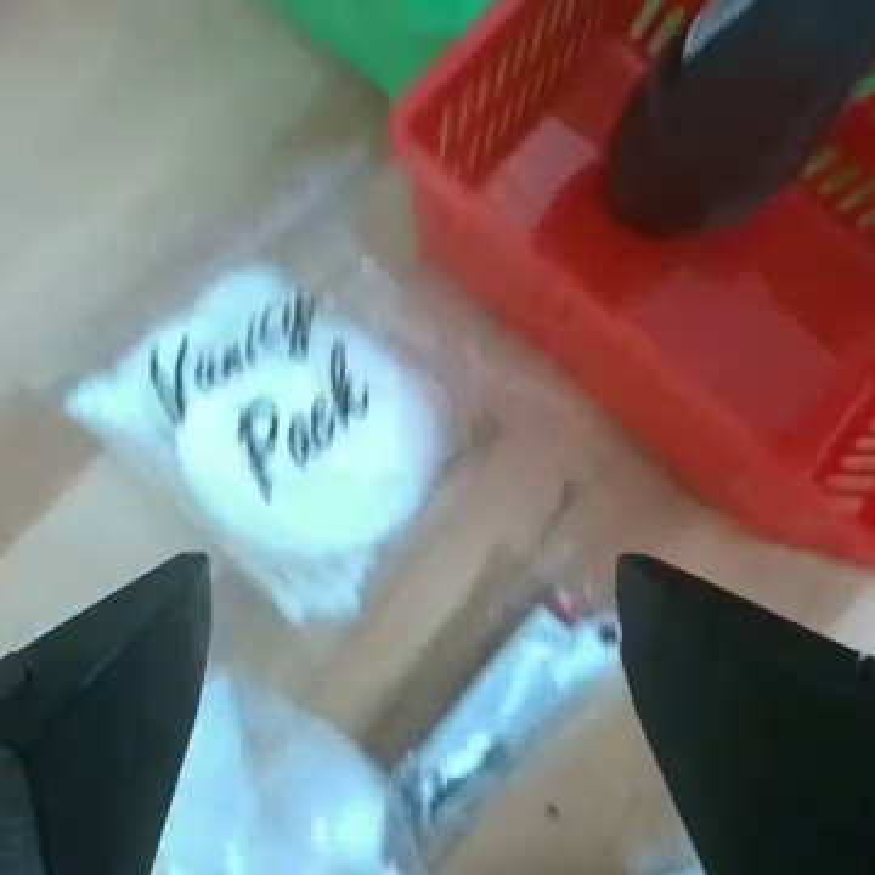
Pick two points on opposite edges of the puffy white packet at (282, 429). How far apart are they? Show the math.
Physical size ≈ 8.1 cm
Opposite edges: (199, 518), (406, 299)
Size in the image = sqrt((406 - 199)^2 + (518 - 299)^2) = 301 px
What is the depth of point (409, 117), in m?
0.163
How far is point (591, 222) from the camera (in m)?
0.223
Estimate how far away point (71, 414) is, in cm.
20.4
